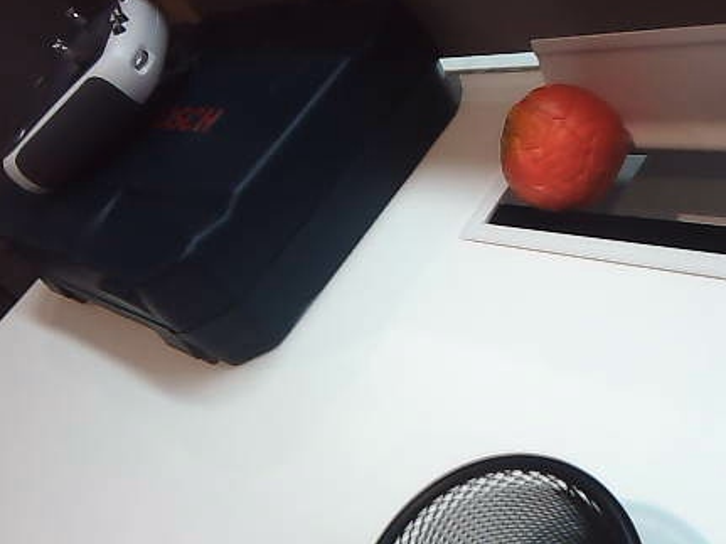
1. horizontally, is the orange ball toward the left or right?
Right.
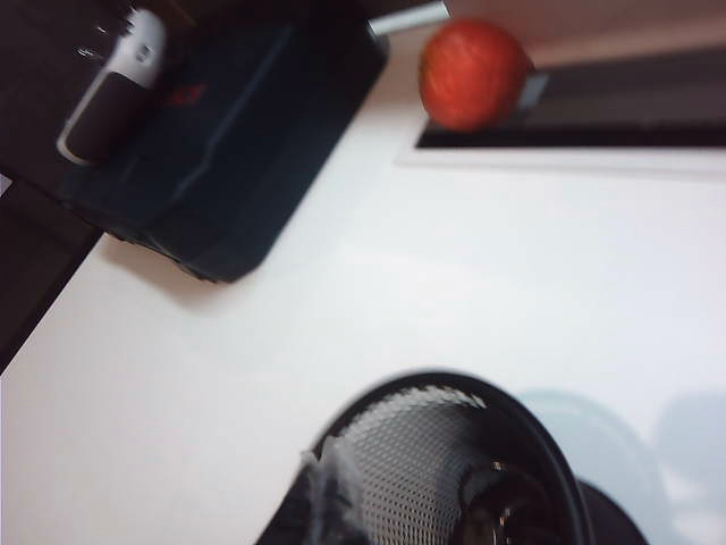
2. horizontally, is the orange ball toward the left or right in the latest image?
Right.
